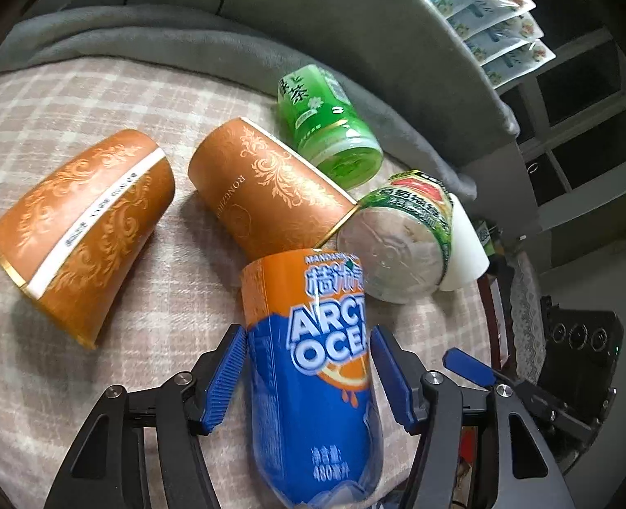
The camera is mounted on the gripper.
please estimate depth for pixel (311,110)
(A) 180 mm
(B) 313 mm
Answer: (A) 180 mm
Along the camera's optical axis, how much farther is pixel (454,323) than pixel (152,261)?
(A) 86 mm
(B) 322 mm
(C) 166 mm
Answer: (C) 166 mm
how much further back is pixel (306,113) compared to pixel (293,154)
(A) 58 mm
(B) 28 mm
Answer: (A) 58 mm
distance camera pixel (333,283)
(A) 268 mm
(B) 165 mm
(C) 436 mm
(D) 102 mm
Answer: (D) 102 mm
